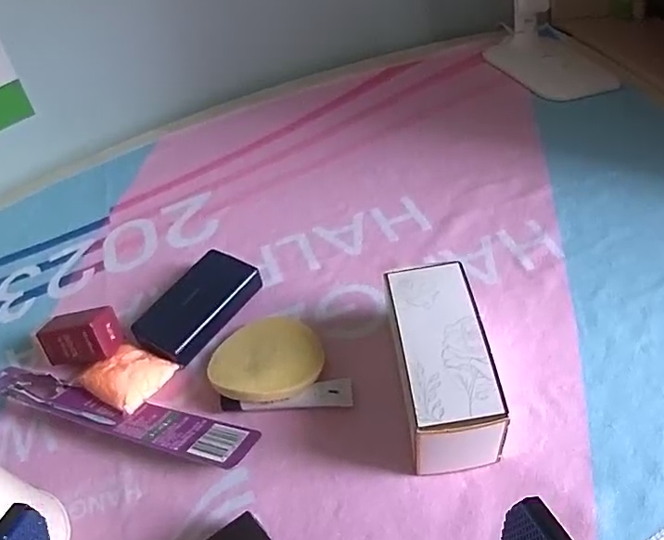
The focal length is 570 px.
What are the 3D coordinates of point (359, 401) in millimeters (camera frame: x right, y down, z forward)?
(17, 78, 334)

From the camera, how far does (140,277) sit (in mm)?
449

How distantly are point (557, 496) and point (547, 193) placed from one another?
261 mm

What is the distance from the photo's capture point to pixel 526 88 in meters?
0.58

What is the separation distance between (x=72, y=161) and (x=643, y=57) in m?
0.73

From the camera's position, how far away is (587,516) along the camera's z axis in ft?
0.85

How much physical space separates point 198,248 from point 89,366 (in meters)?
0.14

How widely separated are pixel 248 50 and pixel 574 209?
1.365ft

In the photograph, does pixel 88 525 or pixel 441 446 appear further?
pixel 88 525

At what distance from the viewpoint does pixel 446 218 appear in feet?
1.45

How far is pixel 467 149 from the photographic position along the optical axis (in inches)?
19.90

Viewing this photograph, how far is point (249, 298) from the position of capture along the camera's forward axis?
40.3 centimetres

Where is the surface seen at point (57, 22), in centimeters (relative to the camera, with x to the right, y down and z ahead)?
(-29.1, -28.5, 53.7)

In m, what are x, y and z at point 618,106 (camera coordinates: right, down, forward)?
(0.306, -0.183, 0.539)

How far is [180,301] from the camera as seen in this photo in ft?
1.28

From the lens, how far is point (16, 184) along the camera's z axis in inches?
24.62

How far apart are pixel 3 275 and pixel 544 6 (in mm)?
661

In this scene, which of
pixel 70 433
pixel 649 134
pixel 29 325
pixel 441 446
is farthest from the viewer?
pixel 649 134

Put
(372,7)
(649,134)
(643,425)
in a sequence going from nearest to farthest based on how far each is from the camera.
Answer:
1. (643,425)
2. (649,134)
3. (372,7)

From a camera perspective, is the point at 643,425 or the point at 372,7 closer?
the point at 643,425

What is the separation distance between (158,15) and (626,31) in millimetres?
626

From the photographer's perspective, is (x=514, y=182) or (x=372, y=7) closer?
(x=514, y=182)

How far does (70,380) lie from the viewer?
0.36 meters
